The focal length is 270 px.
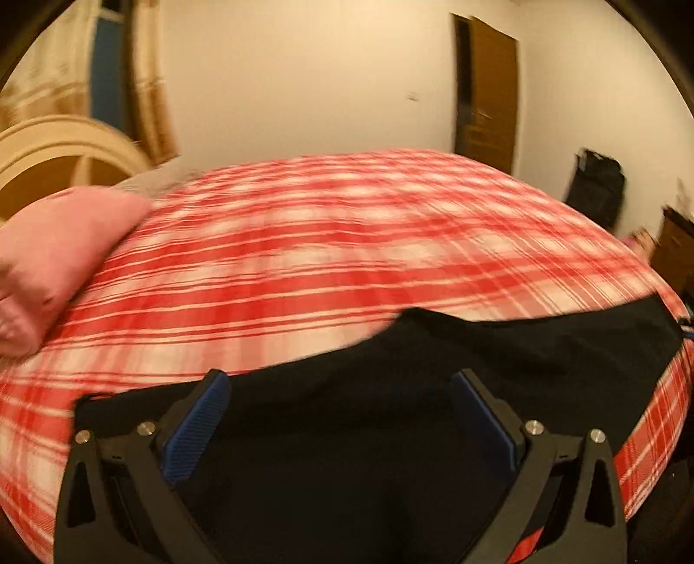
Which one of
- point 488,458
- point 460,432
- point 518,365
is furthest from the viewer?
point 518,365

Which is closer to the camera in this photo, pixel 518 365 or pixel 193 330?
pixel 518 365

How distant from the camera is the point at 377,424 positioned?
159 mm

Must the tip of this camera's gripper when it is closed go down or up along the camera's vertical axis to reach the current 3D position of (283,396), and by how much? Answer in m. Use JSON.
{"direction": "down", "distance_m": 0.033}

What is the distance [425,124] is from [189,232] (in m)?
2.325

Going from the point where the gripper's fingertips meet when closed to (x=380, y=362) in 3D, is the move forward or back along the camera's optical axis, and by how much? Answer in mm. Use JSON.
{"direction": "forward", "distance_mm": 61}

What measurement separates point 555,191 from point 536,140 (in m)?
0.597

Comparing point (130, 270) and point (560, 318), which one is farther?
point (130, 270)

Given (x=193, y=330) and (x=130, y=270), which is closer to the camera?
(x=193, y=330)

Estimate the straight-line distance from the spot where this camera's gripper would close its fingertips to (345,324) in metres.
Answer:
0.132

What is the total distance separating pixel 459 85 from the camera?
5.583 ft

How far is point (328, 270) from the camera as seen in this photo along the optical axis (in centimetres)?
34.1

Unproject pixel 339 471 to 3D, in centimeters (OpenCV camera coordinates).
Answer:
(0.0, 10.8, 13.7)

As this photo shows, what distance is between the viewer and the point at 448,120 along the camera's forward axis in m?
1.951

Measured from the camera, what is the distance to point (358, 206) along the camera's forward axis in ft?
1.770

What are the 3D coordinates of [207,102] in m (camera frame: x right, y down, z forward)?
(-1.020, -1.497, 1.466)

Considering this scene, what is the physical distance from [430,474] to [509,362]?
0.387ft

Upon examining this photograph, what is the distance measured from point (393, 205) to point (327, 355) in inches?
17.17

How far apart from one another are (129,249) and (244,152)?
1737 mm

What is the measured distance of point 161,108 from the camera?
1045 mm

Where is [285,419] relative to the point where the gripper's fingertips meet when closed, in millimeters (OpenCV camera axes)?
(-34, 46, 27)

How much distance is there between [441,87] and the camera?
1737 millimetres

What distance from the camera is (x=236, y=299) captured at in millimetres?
299

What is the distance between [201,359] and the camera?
22.6 cm

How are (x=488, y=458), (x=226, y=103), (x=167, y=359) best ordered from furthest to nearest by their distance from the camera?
1. (x=226, y=103)
2. (x=167, y=359)
3. (x=488, y=458)

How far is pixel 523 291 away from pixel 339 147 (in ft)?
6.829

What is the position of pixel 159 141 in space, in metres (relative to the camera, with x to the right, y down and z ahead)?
(-1.110, -0.954, 1.153)
